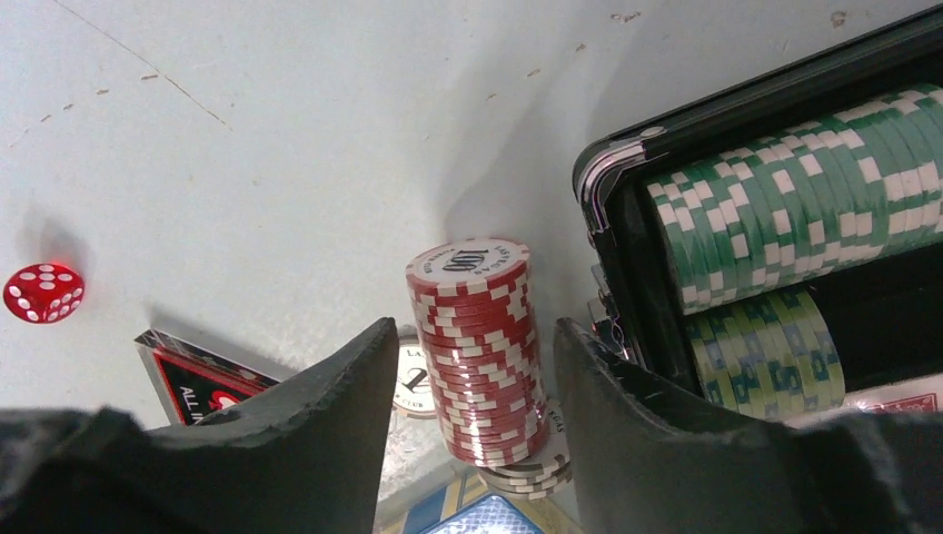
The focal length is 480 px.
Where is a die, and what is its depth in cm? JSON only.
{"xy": [43, 292], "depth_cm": 18.3}
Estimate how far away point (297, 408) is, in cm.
7.9
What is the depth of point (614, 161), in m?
0.122
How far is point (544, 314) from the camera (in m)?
0.180
